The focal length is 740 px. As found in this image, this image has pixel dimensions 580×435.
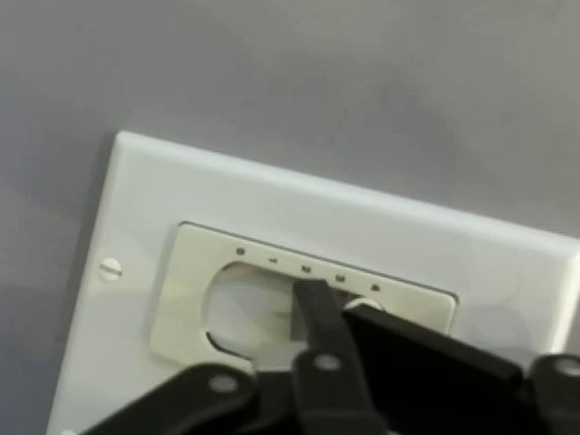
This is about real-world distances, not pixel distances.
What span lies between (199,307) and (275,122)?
4.9cm

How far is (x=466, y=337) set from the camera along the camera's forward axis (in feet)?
0.557

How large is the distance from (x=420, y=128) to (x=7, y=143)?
0.109m

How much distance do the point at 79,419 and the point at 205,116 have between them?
85mm

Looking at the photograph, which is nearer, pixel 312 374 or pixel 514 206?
pixel 312 374

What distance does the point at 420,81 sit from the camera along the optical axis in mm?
178

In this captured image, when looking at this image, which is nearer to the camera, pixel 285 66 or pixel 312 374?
pixel 312 374

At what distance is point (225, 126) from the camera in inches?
7.35

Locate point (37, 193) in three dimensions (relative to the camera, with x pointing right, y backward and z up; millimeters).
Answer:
(-69, -196, 7)

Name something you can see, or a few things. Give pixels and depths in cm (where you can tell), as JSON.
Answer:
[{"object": "pale wall plate", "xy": [88, 382], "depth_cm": 18.7}, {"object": "small pale knob", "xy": [360, 300]}]

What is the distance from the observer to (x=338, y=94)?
7.16 inches

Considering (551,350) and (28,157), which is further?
(28,157)

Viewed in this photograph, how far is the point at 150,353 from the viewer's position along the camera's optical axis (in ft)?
0.601

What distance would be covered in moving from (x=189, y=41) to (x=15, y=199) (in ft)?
0.210

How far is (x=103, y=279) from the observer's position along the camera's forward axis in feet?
0.611

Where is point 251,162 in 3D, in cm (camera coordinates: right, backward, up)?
(-1.0, -18.4, 1.3)

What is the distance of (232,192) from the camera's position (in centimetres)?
18.1

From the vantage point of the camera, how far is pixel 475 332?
0.557 feet
